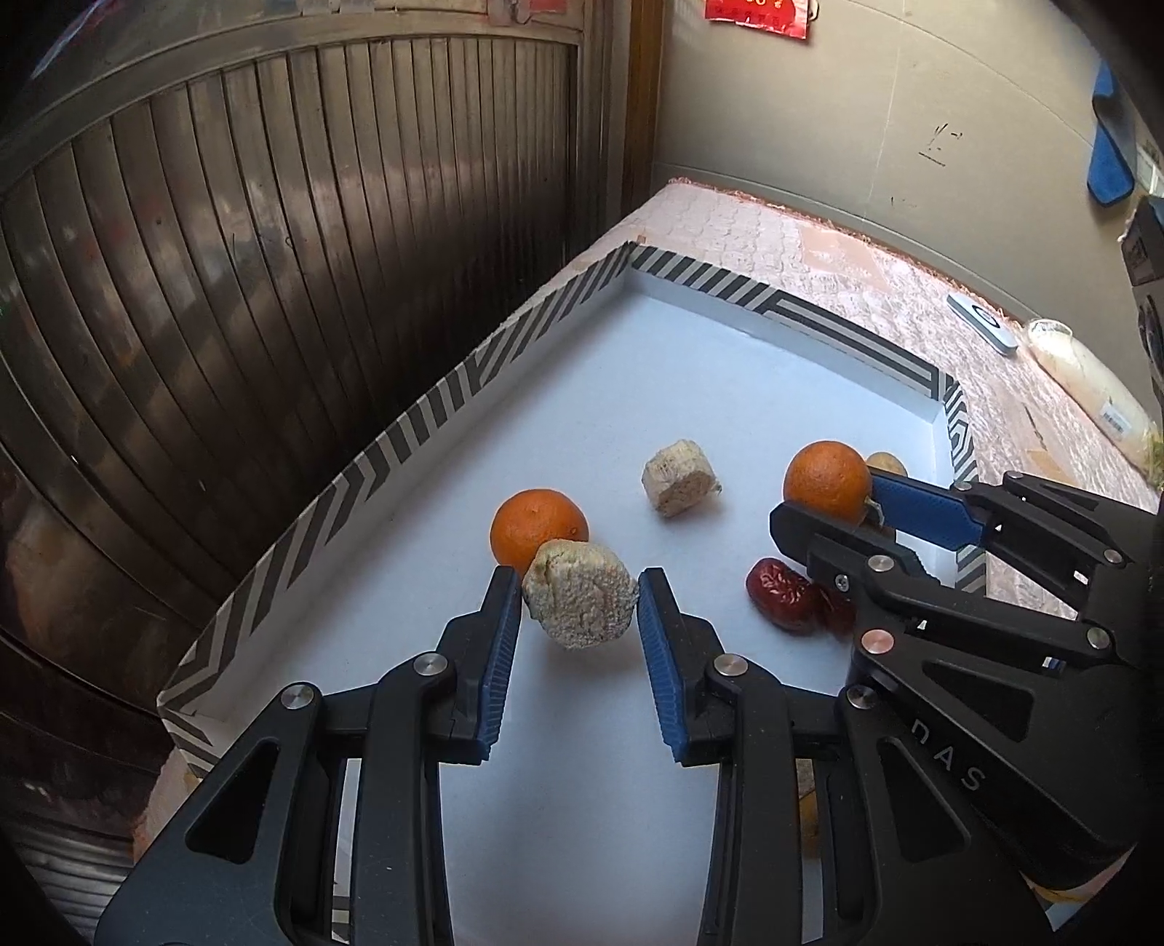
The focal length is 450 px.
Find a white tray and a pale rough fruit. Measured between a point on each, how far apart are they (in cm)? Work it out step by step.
White tray: at (580, 835), depth: about 10.0 cm
Pale rough fruit: at (580, 589), depth: about 11.4 cm
Offset across the image: about 7.6 cm
Depth offset = 11.4 - 10.0 = 1.4 cm
Straight-line distance = sqrt(offset across the image^2 + depth offset^2) = sqrt(7.6^2 + 1.4^2) = 7.7 cm
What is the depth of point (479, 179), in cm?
34.1
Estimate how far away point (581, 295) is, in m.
0.23
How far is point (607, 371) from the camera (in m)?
0.22
